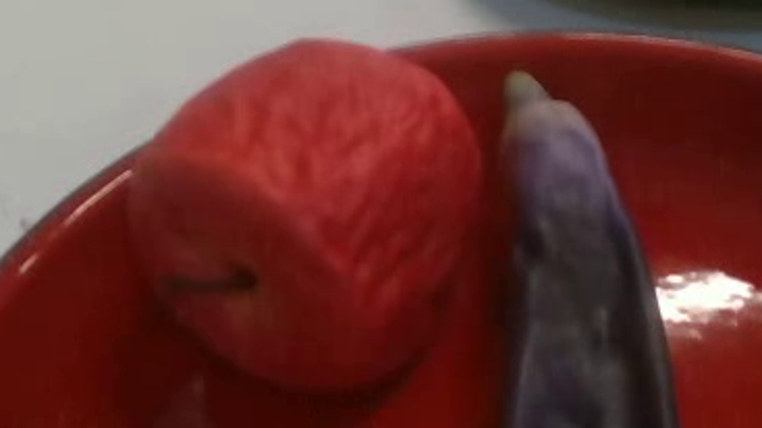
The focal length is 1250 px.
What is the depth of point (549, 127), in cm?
29.1
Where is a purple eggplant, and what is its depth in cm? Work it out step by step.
Pixel: (586, 391)
Opposite edges: (511, 369), (671, 369)
Size in the image = 671 - 511 = 160 px
True size ~ 3.0 cm
Depth = focal length * true size / size in the image = 1250 * 3.0 / 160 = 23.4 cm
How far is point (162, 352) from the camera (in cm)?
28.5
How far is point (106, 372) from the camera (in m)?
0.277
